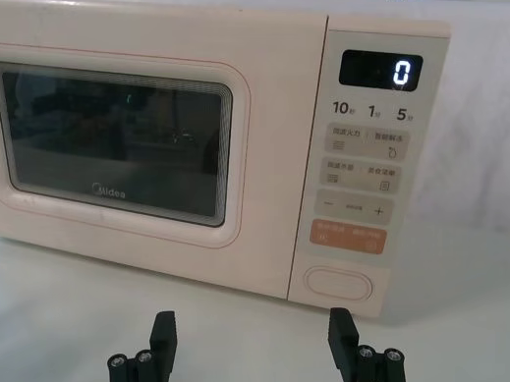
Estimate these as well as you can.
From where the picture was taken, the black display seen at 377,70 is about 26 centimetres away.
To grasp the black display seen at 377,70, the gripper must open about 2 centimetres.
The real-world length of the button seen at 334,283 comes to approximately 6 centimetres.
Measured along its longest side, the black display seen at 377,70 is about 5 centimetres.
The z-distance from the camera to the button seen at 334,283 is 33 centimetres.
